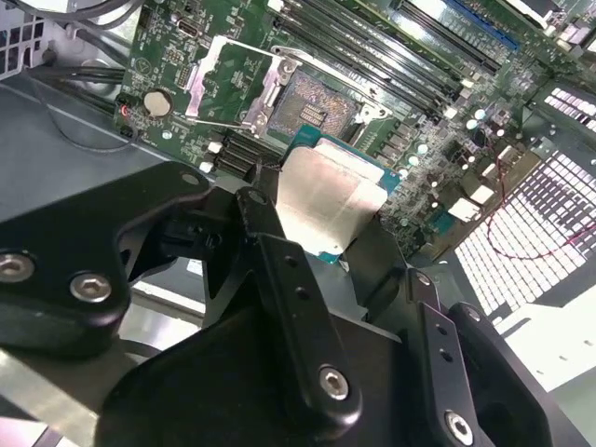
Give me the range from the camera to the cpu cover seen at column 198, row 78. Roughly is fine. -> 238mm
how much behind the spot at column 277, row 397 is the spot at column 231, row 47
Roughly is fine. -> 207mm
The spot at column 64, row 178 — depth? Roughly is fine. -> 244mm
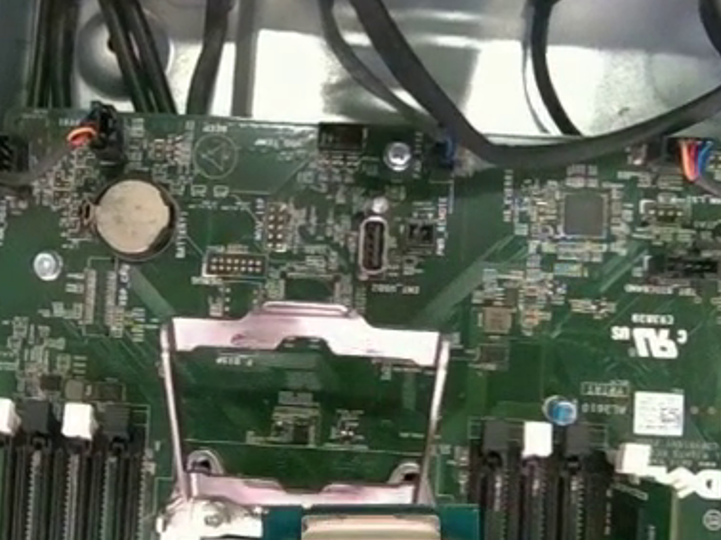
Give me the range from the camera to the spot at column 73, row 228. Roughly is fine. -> 206mm
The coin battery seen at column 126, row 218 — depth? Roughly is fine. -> 201mm
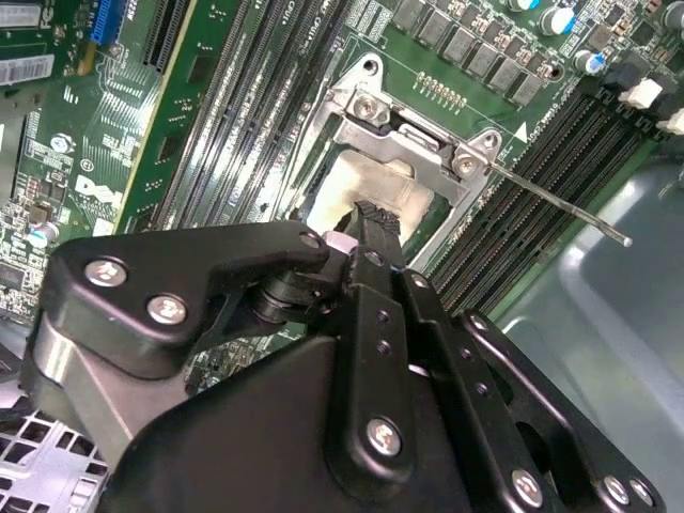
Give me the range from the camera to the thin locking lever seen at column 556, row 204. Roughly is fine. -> 181mm
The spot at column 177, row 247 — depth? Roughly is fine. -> 83mm
